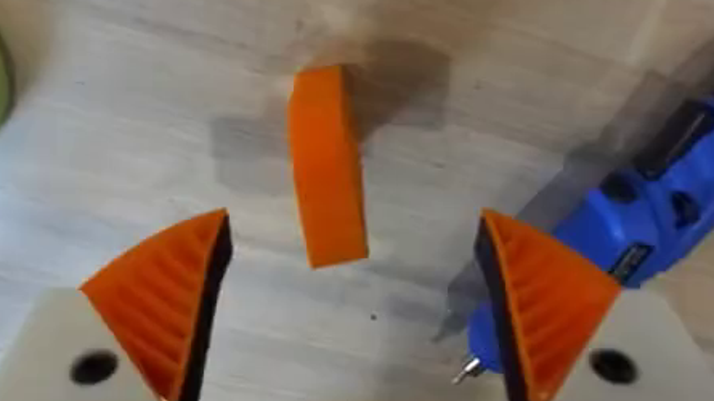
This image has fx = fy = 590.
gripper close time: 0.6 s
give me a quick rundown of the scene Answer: A gripper with two ridged orange fingers is held open over a pale wood-grain surface. A plain orange bar lies between and beyond the fingertips, and a blue tool with a metal tip is on the right. A bit of something green shows at the left edge.
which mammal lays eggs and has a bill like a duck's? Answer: the platypus
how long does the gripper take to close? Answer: The gripper takes 0.6 s to close.
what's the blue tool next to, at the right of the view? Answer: It's next to the right gripper finger, which partly covers it.
Depth of the surface at x=61, y=345 from the viewer? A rough figure will do. Spell it out. Answer: twelve centimetres
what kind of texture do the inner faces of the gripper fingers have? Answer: parallel ridges
